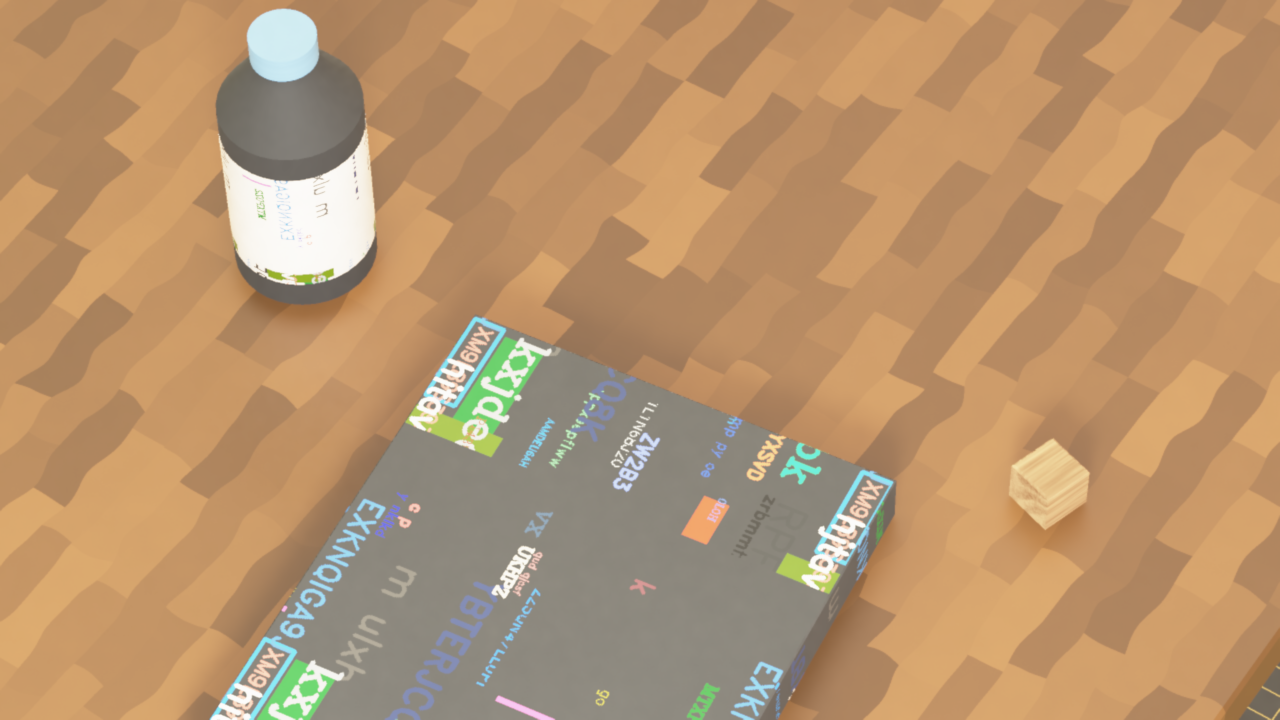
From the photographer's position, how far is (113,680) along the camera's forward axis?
1974 mm

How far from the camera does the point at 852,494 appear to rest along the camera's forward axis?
1994mm

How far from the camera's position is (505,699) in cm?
193.4

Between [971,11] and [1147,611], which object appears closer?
[1147,611]

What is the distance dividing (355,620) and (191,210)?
10.27 inches

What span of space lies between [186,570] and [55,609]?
5.9 cm

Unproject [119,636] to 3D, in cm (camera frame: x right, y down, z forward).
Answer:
(-22.3, 11.9, 198.8)

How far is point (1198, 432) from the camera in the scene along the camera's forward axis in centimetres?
204.5

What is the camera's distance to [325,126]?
2012 millimetres

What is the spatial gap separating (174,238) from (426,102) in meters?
0.138

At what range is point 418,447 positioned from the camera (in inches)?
79.22

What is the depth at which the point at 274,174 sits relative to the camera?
2.021m

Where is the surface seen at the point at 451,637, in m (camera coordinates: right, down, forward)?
(-0.079, 0.117, 1.953)

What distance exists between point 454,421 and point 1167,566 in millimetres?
315

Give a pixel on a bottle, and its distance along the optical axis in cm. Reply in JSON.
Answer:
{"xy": [296, 165], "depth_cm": 201.6}

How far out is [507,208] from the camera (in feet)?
6.976
